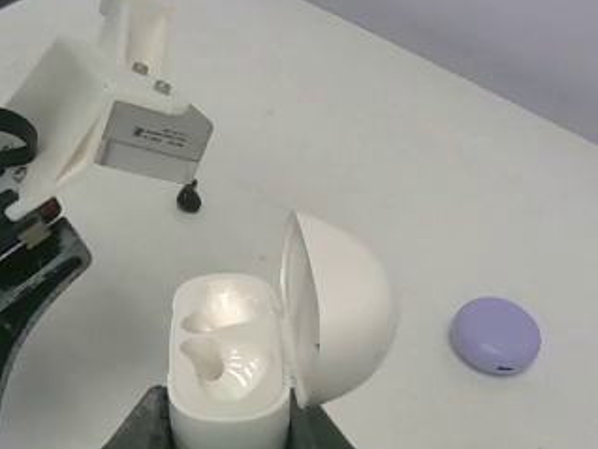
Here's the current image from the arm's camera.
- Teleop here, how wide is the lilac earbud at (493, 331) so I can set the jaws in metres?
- 0.048 m
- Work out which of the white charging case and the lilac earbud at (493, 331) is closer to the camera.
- The white charging case
